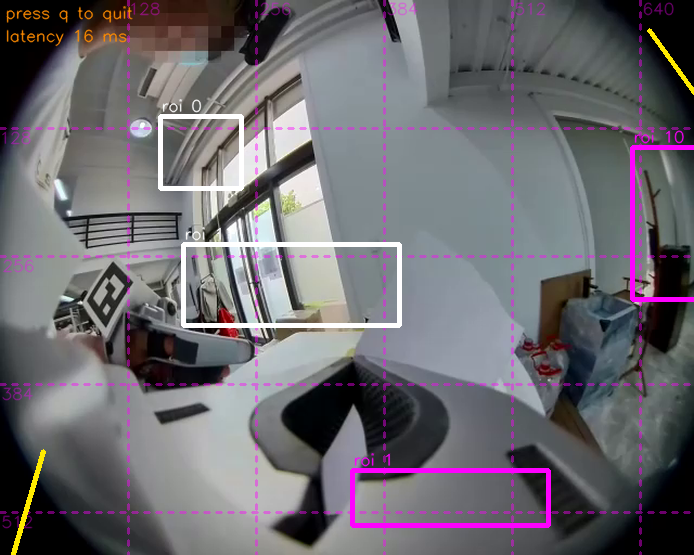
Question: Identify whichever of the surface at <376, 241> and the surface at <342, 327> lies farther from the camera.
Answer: the surface at <342, 327>

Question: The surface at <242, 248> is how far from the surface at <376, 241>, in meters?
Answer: 2.41 m

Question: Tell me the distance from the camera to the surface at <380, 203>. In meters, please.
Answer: 1.29 m

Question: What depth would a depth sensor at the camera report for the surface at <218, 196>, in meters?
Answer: 2.75 m

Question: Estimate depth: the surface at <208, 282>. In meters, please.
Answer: 2.47 m

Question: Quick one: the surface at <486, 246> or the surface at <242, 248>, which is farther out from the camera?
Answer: the surface at <242, 248>

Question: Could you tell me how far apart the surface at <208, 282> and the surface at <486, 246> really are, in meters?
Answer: 3.91 m

